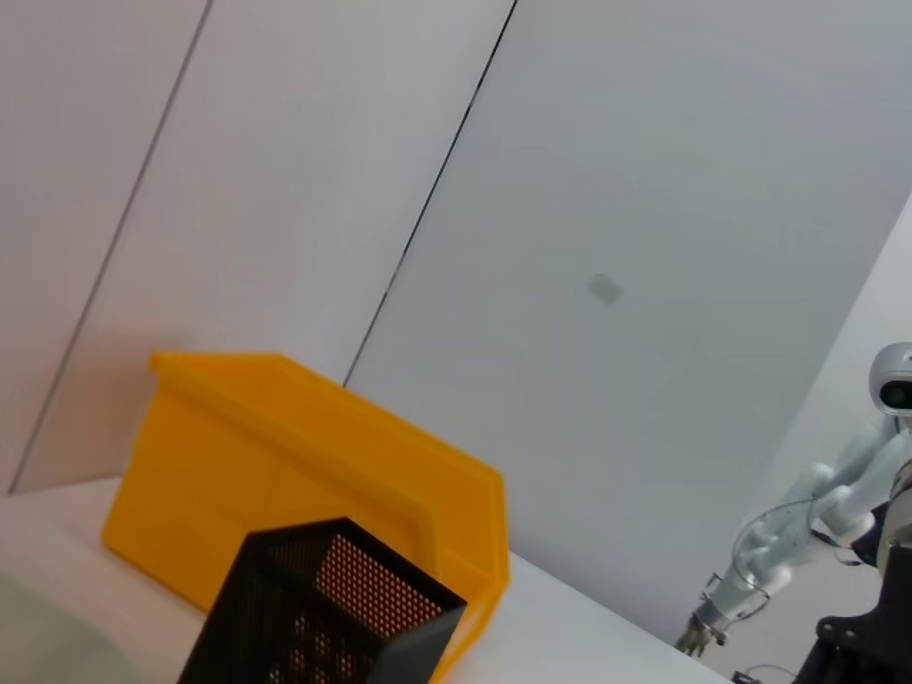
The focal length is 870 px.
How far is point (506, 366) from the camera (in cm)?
82.7
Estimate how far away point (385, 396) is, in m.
0.858
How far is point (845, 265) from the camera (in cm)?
75.0
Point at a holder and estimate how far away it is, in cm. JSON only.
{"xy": [321, 614], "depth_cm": 31.6}
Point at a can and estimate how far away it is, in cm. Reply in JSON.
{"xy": [315, 486], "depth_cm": 44.8}
